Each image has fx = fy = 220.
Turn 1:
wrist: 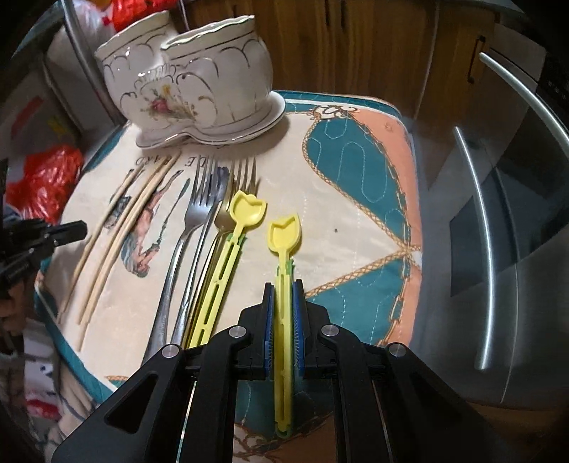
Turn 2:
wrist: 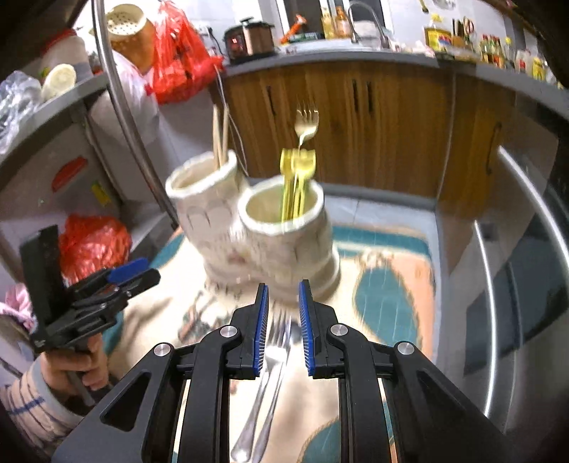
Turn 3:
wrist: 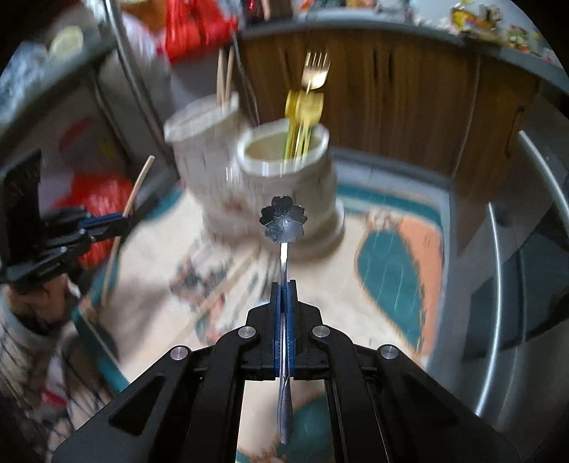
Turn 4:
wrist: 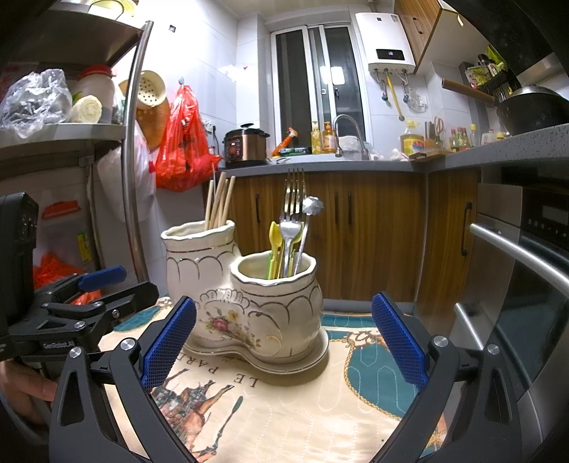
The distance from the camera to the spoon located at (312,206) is 23.9cm.
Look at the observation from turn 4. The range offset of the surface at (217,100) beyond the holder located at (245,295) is 108.3cm.
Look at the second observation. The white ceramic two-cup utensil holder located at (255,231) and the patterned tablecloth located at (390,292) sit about 17.5cm from each other.
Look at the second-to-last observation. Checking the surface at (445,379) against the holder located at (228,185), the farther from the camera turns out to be the surface at (445,379).
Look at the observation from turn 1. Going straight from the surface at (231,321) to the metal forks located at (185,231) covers 7.9cm.
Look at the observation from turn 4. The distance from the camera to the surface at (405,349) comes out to 6.9cm.
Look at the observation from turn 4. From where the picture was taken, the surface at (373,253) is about 99.2cm away.
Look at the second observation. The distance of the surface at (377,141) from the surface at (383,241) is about 77.7cm.
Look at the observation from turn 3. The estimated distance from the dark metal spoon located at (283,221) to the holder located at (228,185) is 9.8cm.
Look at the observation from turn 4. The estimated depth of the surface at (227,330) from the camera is 20.2cm.
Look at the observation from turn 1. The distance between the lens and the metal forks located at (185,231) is 15.8cm.
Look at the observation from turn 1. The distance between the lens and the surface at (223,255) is 14.0cm.
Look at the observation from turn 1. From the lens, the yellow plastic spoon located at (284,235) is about 14.5cm away.
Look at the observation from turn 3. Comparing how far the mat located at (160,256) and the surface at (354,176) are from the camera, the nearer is the mat located at (160,256).
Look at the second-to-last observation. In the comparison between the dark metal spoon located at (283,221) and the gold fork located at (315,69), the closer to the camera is the dark metal spoon.
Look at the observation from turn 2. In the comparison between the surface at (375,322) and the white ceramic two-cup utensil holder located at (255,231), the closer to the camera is the white ceramic two-cup utensil holder located at (255,231).
